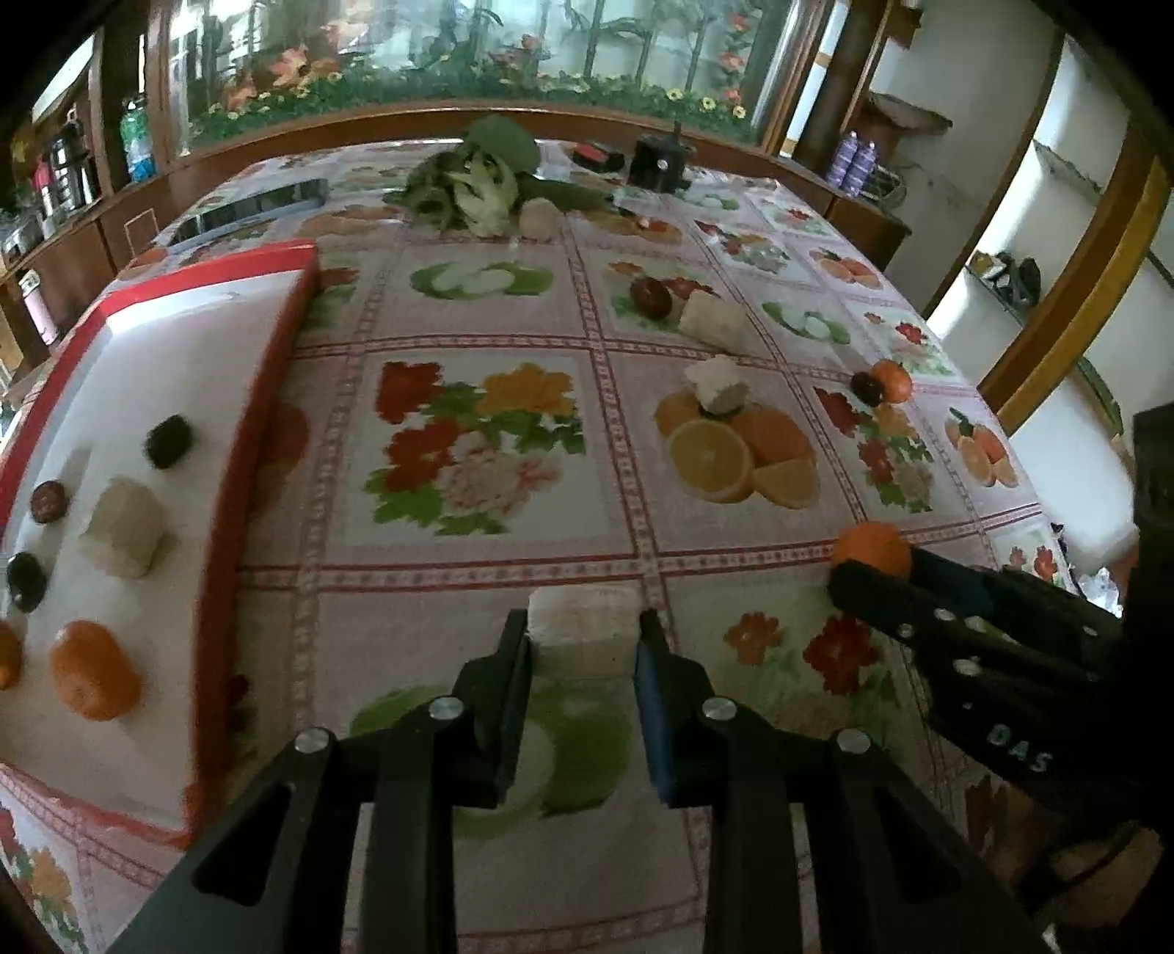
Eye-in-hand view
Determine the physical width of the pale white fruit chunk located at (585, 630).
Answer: 2.7 cm
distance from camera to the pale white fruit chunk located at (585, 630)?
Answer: 10.8 cm
